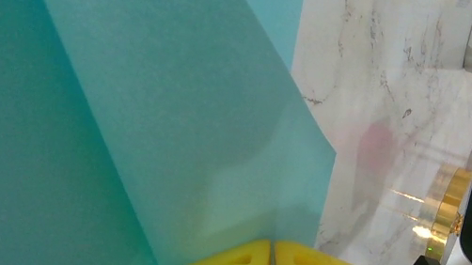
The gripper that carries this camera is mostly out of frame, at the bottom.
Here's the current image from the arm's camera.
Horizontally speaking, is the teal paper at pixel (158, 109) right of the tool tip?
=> no
